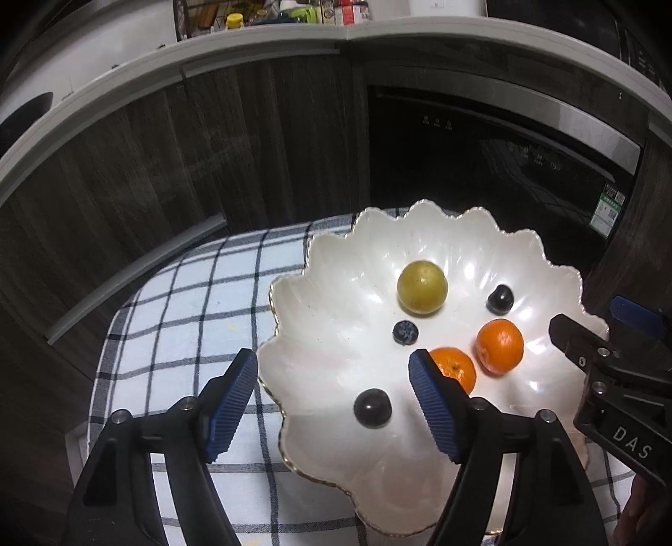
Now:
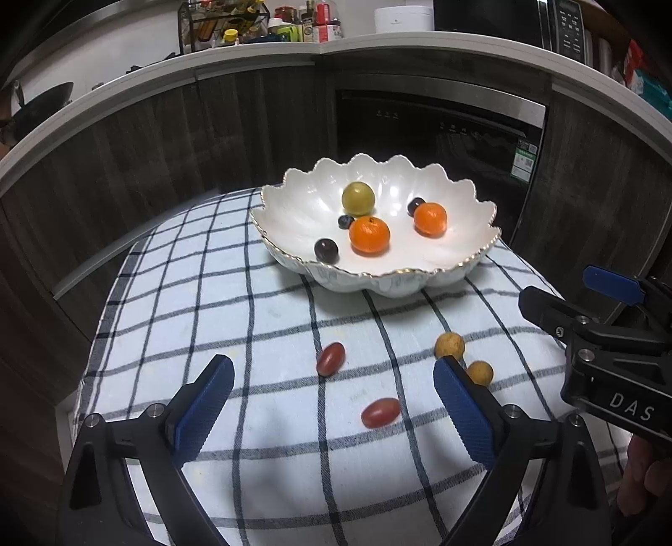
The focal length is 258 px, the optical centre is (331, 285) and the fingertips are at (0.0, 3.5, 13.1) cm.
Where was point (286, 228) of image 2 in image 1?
[315, 353]
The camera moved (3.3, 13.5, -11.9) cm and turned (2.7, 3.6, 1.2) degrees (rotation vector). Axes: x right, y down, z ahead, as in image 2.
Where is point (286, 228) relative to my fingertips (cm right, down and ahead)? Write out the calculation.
Same point in image 1: (315, 353)
Lens distortion: small
Without the rotation = (315, 353) rotated by (-2.7, -3.6, -1.2) degrees = (300, 367)
Disparity in y = 367 - 228 = 139 px
Pixels from centre = 367 - 285 = 82 px
Depth = (focal length · move down - pixels from centre · move ahead) / disparity = (258 · 13.5 - 82 · (-11.9)) / 139 = (3483 - (-975.8)) / 139 = 4458.8 / 139 = 32.1 cm
Right of the camera ≈ -5.8 cm
Down from the camera ≈ -7.3 cm
From the fingertips = (right, down, depth) - fingertips = (-5.8, -7.3, 32.1) - (0.0, 3.5, 13.1) = (-5.8, -10.8, 19.0) cm
Between the fingers? no
